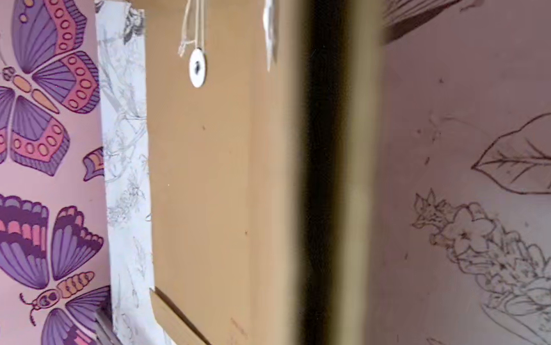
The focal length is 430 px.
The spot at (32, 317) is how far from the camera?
about 62.4 centimeters
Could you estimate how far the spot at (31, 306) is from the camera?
about 62.1 centimeters
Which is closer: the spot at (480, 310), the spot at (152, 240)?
the spot at (480, 310)
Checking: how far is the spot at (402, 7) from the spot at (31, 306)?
about 64.4 centimeters
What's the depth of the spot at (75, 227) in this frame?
about 64.4 centimeters
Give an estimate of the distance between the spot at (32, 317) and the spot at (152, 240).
about 32.6 centimeters
